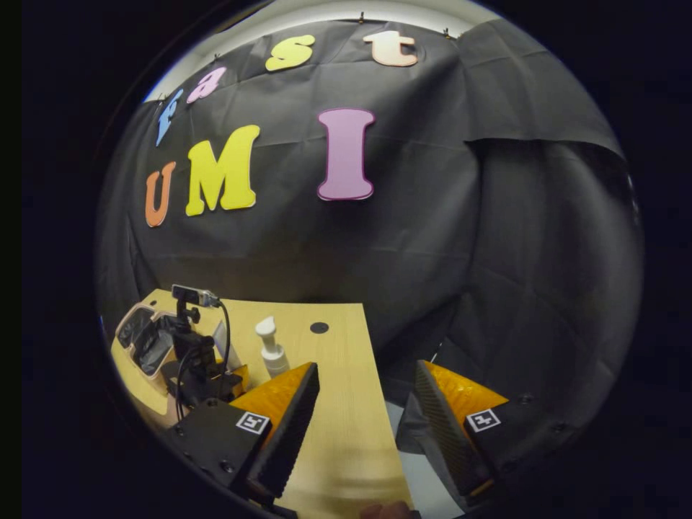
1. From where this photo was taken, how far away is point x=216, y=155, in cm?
66.0 cm
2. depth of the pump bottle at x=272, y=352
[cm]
38.9 cm
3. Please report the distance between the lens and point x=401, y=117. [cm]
62.5 cm
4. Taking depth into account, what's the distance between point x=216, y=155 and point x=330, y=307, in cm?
73.4 cm
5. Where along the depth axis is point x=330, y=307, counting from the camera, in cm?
79.0 cm
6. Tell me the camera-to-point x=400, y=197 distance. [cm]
71.1 cm
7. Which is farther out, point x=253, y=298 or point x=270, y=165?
point x=253, y=298
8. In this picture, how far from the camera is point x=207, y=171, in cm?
67.6 cm
